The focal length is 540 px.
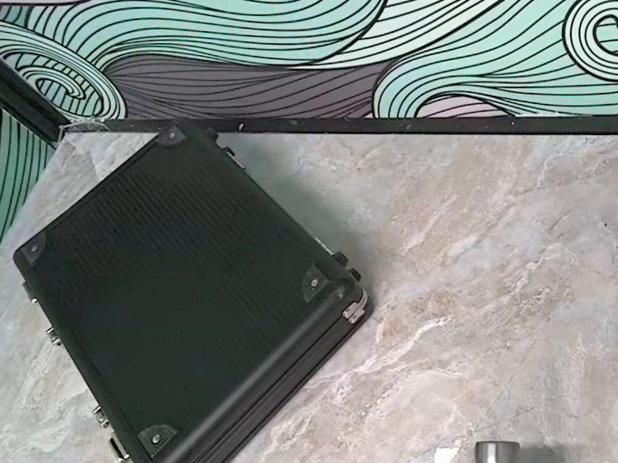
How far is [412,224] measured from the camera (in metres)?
0.536

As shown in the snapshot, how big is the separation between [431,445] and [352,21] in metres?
0.388

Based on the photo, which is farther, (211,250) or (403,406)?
(211,250)

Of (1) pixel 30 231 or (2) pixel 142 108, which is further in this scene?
(2) pixel 142 108

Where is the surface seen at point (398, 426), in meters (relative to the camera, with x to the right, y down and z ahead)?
(0.074, 0.151, 0.439)

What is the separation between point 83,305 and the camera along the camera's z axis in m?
0.568

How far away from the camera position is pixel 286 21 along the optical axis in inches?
23.53

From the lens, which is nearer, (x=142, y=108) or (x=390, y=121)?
(x=390, y=121)

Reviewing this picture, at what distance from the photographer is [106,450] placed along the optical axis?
21.81 inches

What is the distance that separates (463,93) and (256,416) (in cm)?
36.9

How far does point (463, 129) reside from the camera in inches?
23.24

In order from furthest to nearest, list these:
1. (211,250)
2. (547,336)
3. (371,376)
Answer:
(211,250)
(371,376)
(547,336)

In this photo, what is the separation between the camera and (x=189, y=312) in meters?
0.516

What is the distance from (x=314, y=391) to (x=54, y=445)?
0.811 ft

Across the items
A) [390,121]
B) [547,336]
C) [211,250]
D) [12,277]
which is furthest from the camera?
[12,277]

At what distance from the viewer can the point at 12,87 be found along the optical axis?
83.3 centimetres

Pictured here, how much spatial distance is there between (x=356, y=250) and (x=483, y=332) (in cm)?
15.6

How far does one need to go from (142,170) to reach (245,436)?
0.284 m

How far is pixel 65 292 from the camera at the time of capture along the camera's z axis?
58.4 centimetres

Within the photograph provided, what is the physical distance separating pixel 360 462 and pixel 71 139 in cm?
57.6

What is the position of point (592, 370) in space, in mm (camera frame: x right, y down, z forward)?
(227, 106, 389)

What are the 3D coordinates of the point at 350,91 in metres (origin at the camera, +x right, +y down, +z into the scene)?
(0.054, -0.148, 0.643)

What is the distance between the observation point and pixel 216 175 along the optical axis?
0.589m
